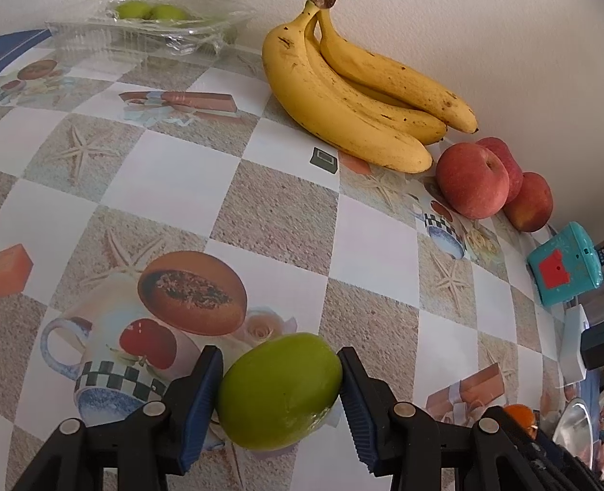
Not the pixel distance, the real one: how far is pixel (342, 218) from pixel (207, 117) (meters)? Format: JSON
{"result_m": 0.118}
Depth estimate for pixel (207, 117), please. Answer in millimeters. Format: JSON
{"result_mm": 190}
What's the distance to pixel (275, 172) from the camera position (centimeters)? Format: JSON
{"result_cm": 18.4}
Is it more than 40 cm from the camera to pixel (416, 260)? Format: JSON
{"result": false}
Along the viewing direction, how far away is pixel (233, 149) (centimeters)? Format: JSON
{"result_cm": 18.1}
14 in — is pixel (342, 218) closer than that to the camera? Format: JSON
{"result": true}
